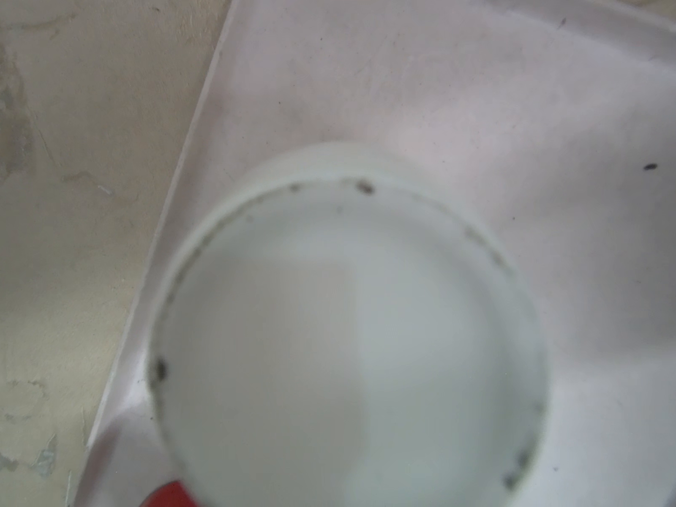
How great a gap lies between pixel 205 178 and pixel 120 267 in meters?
0.069

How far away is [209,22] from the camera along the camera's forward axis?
13.6cm

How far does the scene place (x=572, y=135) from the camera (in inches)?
5.18

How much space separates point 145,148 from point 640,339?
25.2 cm

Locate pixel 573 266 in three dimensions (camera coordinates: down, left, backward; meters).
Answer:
(0.005, -0.104, -0.137)

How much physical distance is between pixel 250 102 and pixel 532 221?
0.142m

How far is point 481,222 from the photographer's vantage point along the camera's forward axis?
0.134 m

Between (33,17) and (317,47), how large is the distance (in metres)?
0.162

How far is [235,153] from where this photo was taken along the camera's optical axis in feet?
0.451

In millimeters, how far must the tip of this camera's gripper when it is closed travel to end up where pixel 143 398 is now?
117

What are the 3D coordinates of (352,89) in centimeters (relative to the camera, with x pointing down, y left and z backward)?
(-7.2, -0.6, -13.3)

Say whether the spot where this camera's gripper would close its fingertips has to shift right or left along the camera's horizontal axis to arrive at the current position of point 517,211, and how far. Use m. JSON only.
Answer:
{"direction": "right", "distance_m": 0.089}

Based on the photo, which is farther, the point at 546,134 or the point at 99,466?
the point at 99,466

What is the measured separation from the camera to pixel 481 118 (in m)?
0.132

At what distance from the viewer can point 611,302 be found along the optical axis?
0.137 metres

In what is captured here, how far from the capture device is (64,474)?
161 mm

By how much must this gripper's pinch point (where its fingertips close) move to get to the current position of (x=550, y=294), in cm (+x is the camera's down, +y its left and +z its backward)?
(-3.1, -10.4, -4.3)

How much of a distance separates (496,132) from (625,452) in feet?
0.481

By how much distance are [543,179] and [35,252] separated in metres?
0.269

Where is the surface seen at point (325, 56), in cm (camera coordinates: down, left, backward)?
(-8.7, 0.6, -13.2)

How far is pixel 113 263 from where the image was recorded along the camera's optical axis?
0.149 meters

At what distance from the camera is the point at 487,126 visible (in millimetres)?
132

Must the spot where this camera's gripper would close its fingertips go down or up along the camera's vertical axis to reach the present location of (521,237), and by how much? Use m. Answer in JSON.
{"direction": "up", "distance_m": 0.055}

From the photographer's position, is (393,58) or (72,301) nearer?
(393,58)
